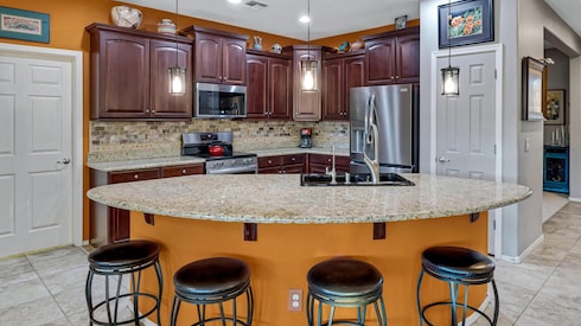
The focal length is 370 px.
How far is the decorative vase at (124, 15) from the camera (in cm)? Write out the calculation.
Edge pixels: (110, 17), (142, 17)
True span ~ 34.6 cm
Span in pixels = 142 - 110 = 32 px
Distance from the camera = focal length * true span / span in pixels = 370 * 34.6 / 32 = 400.1 cm
